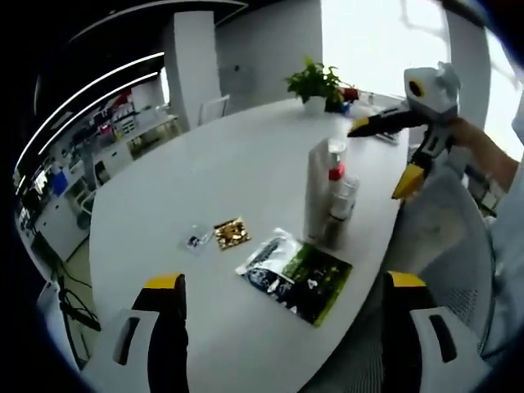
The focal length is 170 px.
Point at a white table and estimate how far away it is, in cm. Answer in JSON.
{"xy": [237, 155], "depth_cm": 58.1}
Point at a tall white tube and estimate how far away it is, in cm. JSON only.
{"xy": [317, 190], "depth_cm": 20.9}
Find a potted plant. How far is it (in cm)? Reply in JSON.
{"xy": [313, 82], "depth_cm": 82.8}
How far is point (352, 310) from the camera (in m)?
0.20
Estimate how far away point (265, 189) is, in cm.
42.6
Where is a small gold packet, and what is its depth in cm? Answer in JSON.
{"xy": [232, 232], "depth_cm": 33.3}
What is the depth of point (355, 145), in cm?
60.7
